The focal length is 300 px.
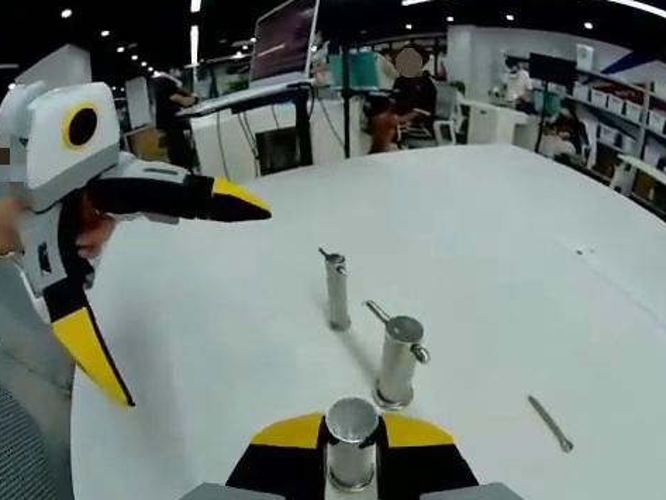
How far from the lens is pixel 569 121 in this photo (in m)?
2.833

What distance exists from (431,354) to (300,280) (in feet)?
0.454

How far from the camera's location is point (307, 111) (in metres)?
0.788

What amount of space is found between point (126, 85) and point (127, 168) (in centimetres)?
534.7

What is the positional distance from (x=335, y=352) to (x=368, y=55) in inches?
72.49

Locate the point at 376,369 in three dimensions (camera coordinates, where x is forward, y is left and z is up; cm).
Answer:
(19.2, -3.0, -8.2)

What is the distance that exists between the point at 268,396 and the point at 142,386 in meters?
0.105

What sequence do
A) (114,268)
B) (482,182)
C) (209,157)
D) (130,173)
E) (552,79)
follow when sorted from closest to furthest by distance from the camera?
(130,173) → (114,268) → (482,182) → (209,157) → (552,79)

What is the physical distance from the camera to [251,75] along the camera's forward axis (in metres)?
0.771

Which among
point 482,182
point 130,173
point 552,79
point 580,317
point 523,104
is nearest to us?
point 130,173

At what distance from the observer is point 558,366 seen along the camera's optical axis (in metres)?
0.171

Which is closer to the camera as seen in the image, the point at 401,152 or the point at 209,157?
the point at 401,152

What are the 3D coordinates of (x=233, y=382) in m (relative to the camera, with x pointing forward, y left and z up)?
(0.186, 0.071, -0.091)

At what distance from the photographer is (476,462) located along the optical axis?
0.411 ft

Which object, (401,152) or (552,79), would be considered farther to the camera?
(552,79)

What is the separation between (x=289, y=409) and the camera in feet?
0.550

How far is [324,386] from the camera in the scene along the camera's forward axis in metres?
0.182

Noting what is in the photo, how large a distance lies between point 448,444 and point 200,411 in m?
0.164

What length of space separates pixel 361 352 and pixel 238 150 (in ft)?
6.581

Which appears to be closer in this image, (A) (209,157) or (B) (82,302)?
(B) (82,302)

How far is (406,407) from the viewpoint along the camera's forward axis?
0.164m

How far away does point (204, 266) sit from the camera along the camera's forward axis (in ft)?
1.024

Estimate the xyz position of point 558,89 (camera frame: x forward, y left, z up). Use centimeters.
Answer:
(288.3, -315.9, 243.2)
